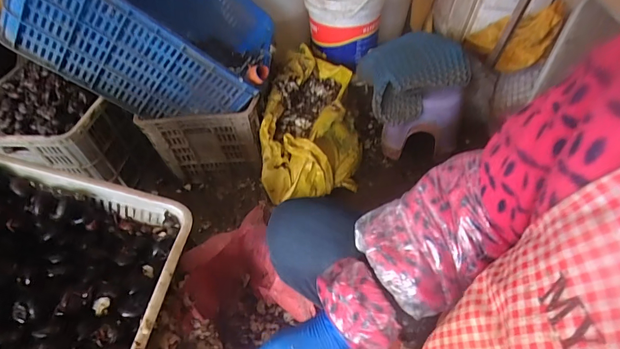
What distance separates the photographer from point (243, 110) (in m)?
1.004

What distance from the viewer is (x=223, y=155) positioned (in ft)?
3.662

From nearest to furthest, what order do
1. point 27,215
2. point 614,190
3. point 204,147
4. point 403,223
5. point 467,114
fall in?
1. point 614,190
2. point 403,223
3. point 27,215
4. point 204,147
5. point 467,114

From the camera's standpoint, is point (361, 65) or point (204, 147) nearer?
point (204, 147)

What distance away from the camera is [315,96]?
1.270 metres

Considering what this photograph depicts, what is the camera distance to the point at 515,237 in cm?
29.5

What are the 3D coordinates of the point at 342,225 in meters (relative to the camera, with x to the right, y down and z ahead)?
(0.046, 0.072, 0.505)

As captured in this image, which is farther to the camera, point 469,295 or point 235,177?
point 235,177

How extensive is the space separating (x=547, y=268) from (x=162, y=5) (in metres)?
1.447

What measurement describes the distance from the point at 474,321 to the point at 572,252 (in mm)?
92

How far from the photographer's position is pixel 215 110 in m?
1.009

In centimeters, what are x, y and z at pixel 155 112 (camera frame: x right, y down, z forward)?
(-44.1, -17.6, 101.3)

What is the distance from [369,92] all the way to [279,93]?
0.427m

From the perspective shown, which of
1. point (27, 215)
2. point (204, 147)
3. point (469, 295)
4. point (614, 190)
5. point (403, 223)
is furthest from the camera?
point (204, 147)

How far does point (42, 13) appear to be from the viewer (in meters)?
0.806

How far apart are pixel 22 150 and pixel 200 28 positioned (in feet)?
2.294

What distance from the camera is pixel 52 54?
0.890m

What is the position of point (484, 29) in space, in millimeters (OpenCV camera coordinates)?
(618, -512, 1253)

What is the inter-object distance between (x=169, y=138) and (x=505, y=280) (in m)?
1.016

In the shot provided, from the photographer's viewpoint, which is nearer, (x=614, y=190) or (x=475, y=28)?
(x=614, y=190)

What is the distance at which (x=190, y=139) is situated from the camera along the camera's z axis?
1.061 m

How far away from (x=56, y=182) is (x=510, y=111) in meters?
1.321

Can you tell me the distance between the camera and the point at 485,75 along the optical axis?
1.165 meters
